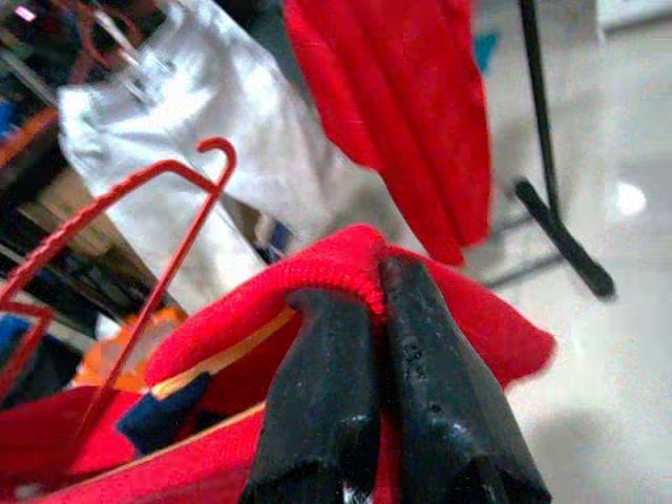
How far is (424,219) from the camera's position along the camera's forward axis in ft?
2.372

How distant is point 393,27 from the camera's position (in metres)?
0.574

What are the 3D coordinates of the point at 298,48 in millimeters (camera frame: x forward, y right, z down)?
(513, -41, -247)

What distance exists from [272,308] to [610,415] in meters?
0.777

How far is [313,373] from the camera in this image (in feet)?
0.203

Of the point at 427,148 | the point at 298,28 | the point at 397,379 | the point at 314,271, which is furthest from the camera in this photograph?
the point at 427,148

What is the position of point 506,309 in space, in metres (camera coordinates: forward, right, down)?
(0.146, 0.061, 0.021)

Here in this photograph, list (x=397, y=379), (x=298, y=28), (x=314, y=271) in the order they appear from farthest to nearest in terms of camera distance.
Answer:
1. (x=298, y=28)
2. (x=314, y=271)
3. (x=397, y=379)

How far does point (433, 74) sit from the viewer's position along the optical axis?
2.121 feet

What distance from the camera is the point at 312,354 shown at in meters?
0.065

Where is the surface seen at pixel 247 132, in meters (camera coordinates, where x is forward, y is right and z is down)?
(0.720, -0.146, -0.201)

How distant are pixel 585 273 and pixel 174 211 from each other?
76.8 centimetres

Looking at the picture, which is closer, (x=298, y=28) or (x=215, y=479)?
(x=215, y=479)

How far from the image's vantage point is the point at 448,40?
0.655 m

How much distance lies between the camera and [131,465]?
0.430ft

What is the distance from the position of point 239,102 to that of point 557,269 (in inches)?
27.73

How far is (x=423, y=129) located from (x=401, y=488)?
645mm

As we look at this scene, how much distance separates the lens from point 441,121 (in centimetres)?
68.0

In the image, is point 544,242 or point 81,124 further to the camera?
point 544,242

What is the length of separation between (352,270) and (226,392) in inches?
3.17

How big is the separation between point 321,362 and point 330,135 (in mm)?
551

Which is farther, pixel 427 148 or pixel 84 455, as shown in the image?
pixel 427 148

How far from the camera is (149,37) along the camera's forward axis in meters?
0.649
